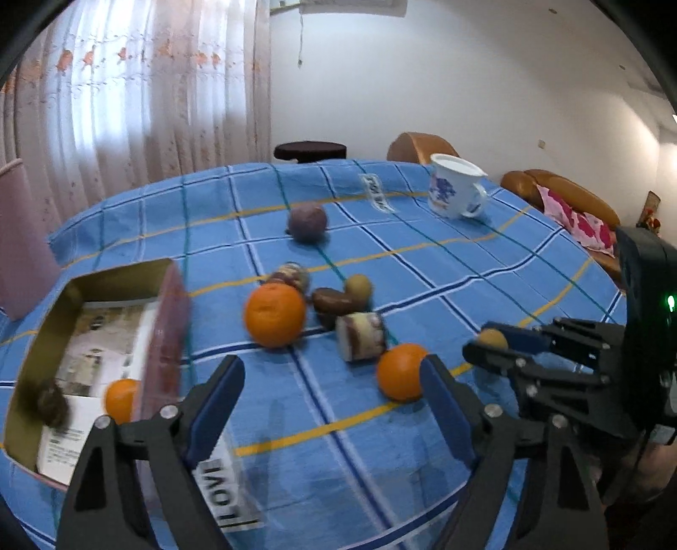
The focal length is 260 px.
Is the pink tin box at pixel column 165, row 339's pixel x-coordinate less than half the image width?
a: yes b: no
a: yes
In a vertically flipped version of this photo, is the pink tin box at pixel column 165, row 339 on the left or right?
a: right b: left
b: left
